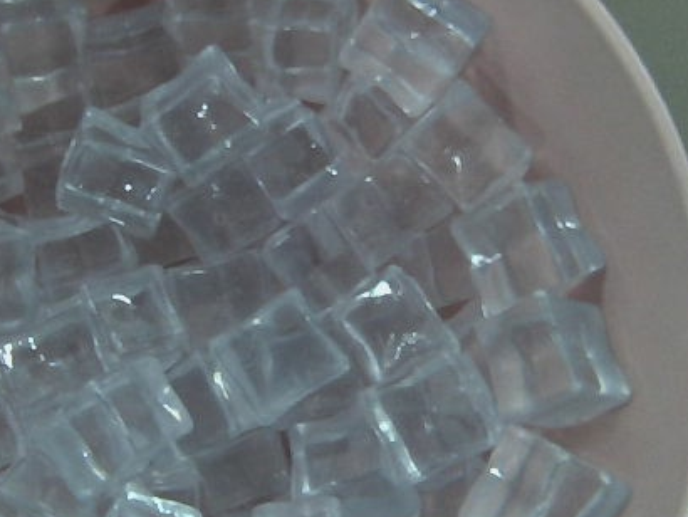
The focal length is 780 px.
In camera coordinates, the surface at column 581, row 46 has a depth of 158mm.
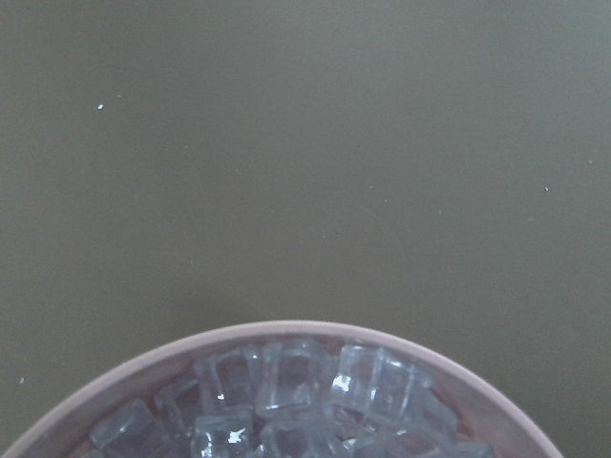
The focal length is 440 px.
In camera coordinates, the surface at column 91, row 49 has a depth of 231mm.
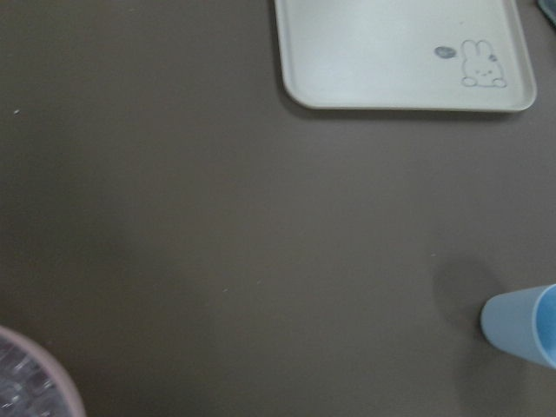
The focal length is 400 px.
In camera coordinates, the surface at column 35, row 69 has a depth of 394mm.
